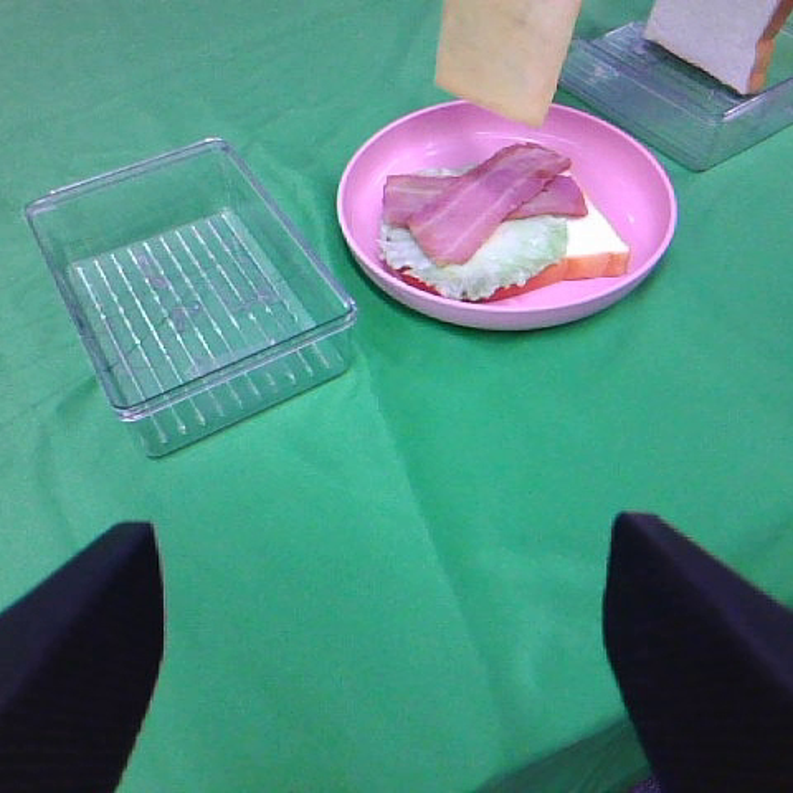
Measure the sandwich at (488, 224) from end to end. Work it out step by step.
Physical size: about 14.0 cm
Opposite edges: (380, 246), (594, 204)
Apparent size = sqrt((594 - 380)^2 + (246 - 204)^2) = 218 px
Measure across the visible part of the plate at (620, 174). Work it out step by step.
Physical size: about 20.6 cm
Opposite edges: (337, 210), (675, 222)
Apparent size = sqrt((675 - 337)^2 + (222 - 210)^2) = 338 px
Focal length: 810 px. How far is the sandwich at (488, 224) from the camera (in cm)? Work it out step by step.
Depth = focal length * physical size / apparent size = 810 * 14.0 / 218 = 52.0 cm
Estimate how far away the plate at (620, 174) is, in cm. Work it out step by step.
Depth = focal length * physical size / apparent size = 810 * 20.6 / 338 = 49.4 cm
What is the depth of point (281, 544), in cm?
39.4
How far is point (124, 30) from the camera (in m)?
0.73
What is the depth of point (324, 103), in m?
0.64
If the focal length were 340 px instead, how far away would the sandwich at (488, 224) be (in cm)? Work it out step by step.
Depth = focal length * physical size / apparent size = 340 * 14.0 / 218 = 21.8 cm
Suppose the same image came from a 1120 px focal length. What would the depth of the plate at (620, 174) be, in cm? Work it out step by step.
Depth = focal length * physical size / apparent size = 1120 * 20.6 / 338 = 68.3 cm
